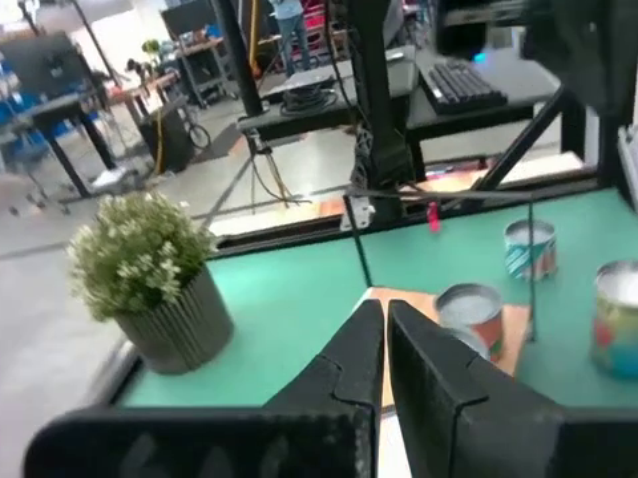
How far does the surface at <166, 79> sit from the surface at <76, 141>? I'd say 1.20 metres.
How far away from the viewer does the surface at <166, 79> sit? 4.89 metres, roughly.
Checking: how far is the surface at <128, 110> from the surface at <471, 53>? They're about 4.96 metres apart.
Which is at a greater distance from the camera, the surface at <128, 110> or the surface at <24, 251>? The surface at <128, 110> is deeper.
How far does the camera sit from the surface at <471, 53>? The depth is 0.29 metres.
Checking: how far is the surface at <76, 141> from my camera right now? It's 4.88 metres away.
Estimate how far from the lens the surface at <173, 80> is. It's roughly 4.91 metres from the lens.
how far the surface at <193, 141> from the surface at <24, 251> approx 1.89 metres
